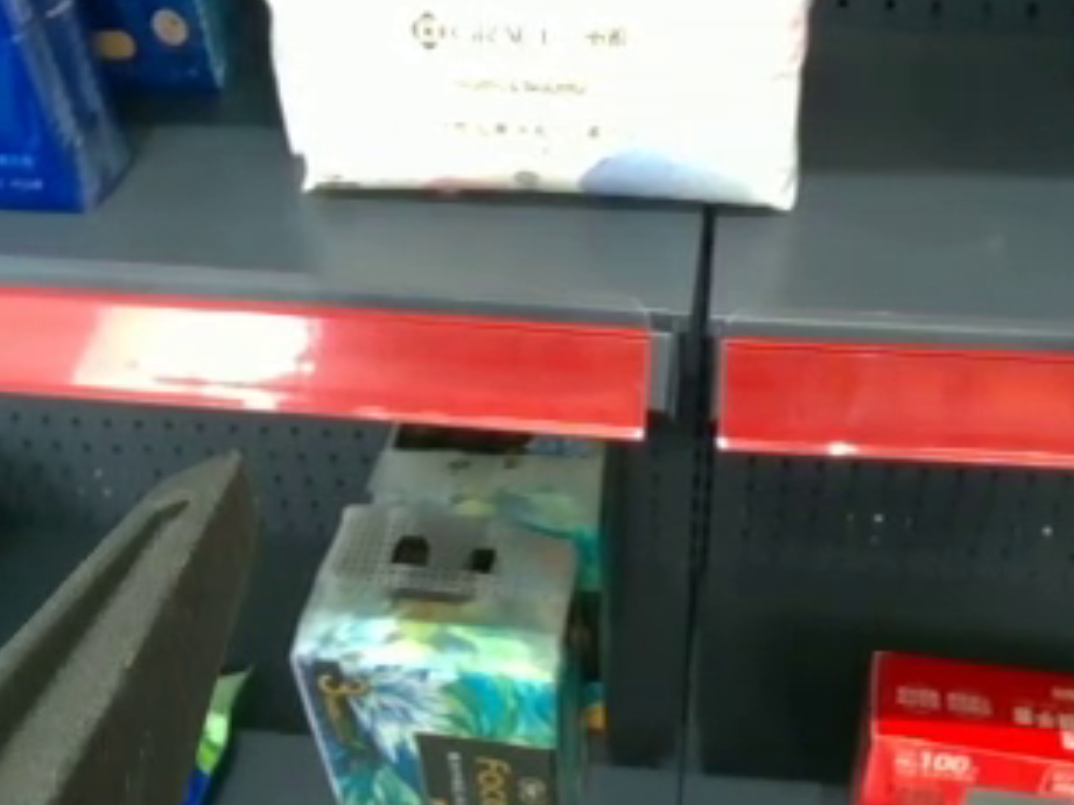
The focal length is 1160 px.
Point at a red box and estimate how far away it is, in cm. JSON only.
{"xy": [1040, 775], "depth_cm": 62.5}
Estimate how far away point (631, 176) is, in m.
0.45
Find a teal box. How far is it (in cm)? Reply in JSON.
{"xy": [432, 649], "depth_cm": 56.3}
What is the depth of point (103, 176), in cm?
46.2
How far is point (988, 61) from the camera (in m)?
0.58
